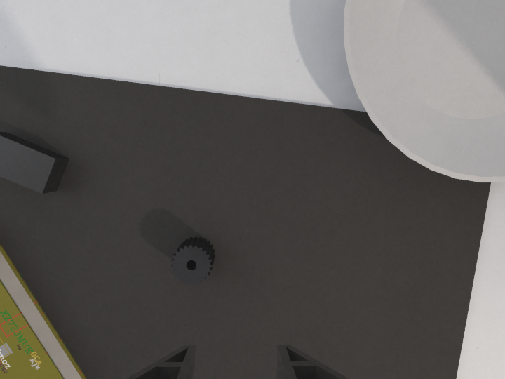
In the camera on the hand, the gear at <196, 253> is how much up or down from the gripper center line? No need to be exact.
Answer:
up: 12 millimetres
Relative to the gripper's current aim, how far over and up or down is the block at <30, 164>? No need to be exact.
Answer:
left: 112 millimetres and up: 60 millimetres
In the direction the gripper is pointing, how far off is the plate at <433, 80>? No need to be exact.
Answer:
110 millimetres
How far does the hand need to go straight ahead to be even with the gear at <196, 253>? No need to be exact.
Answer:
93 millimetres
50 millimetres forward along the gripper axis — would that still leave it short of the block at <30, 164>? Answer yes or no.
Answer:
yes
